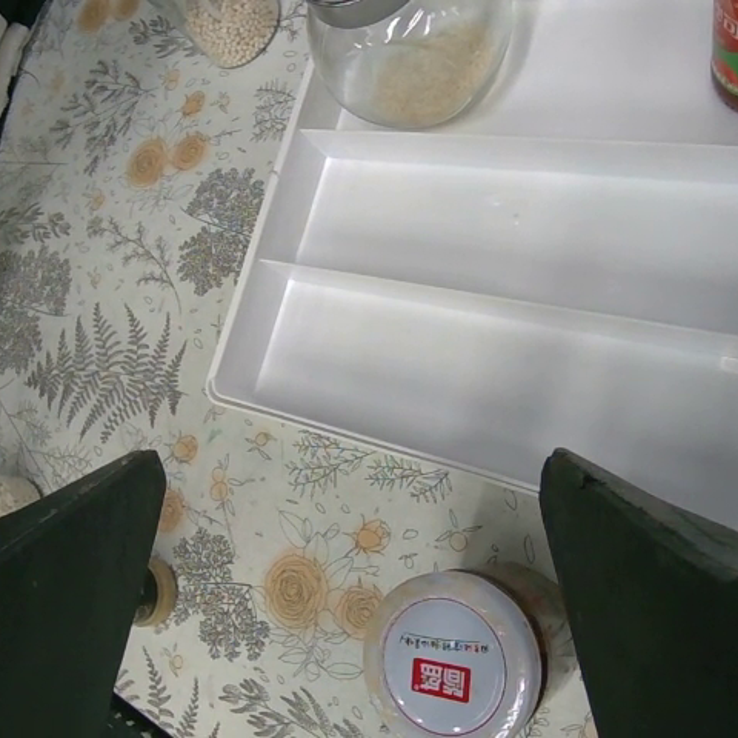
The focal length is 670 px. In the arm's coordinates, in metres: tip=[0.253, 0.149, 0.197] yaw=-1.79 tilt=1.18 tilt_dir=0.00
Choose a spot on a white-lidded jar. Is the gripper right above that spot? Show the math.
White-lidded jar: at (455, 668)
Spot straight below the gripper: (540, 503)
Offset right in the picture ≈ -0.011 m
Offset up in the picture ≈ -0.059 m
Picture right, in the arm's axes = (cos(yaw), sin(yaw)) = (cos(-1.79), sin(-1.79)) = (-0.217, -0.976)
Picture up, in the arm's axes = (-sin(yaw), cos(yaw)) = (0.976, -0.217)
Move = offset right × picture right + offset up × picture up = -0.011 × (-0.217, -0.976) + (-0.059) × (0.976, -0.217) = (-0.055, 0.024) m
Target = tip + move = (0.253, 0.149) + (-0.055, 0.024) = (0.198, 0.173) m
Length of the move = √((-0.055)² + 0.024²) = 0.060 m
Lined up (within 0.02 m)? 0.060 ≥ 0.02, so no
